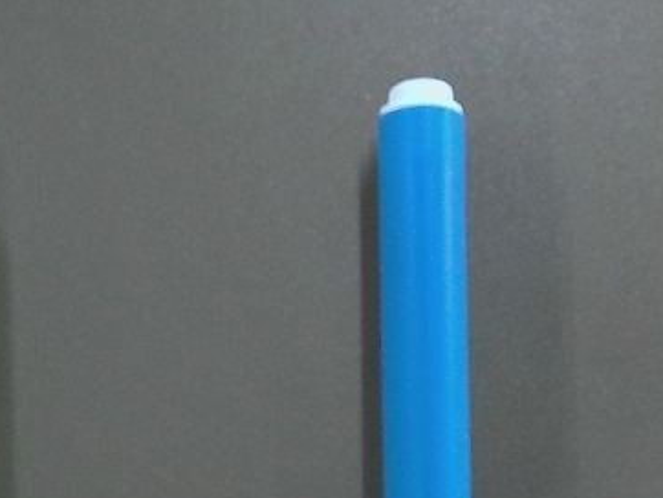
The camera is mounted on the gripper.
pixel 90,28 distance from viewpoint (cm): 18
pixel 530,114 depth value (cm): 17
sensor-to-pixel 77,337 distance (cm): 17
camera range to pixel 574,74 (cm): 17
